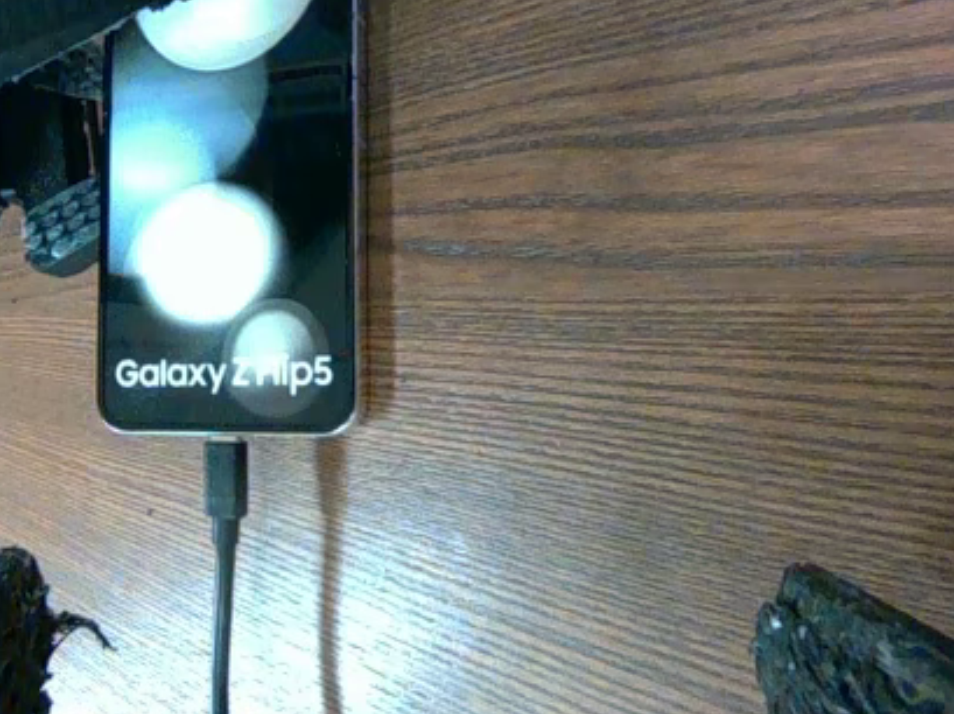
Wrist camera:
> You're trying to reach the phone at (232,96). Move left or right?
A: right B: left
B: left
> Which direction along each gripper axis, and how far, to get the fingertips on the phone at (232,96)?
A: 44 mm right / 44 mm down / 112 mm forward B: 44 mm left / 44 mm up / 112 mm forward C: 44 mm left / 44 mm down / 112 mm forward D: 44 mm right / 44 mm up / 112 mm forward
B: 44 mm left / 44 mm up / 112 mm forward
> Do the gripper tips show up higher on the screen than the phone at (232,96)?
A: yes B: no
B: no
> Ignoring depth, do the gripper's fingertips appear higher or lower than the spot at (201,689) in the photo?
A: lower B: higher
B: higher
